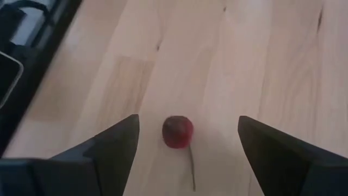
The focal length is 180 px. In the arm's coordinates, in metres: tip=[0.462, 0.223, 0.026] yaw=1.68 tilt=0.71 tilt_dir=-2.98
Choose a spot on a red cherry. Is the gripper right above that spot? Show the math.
Red cherry: pixel (177, 131)
Where the gripper would land: (189, 130)
Gap right in the picture: about -0.008 m
Gap up in the picture: about -0.001 m
Picture right, in the arm's axes = (cos(yaw), sin(yaw)) = (cos(1.68), sin(1.68)) = (-0.109, 0.994)
Picture up, in the arm's axes = (-sin(yaw), cos(yaw)) = (-0.994, -0.109)
Move = gap right * picture right + gap up * picture up = -0.008 * (-0.109, 0.994) + (-0.001) * (-0.994, -0.109) = (0.002, -0.008) m
Goal = tip + move = (0.462, 0.223) + (0.002, -0.008) = (0.464, 0.215) m
Distance to move = sqrt(0.002^2 + (-0.008)^2) = 0.008 m
Lined up (within 0.02 m)? 0.008 < 0.02, so yes
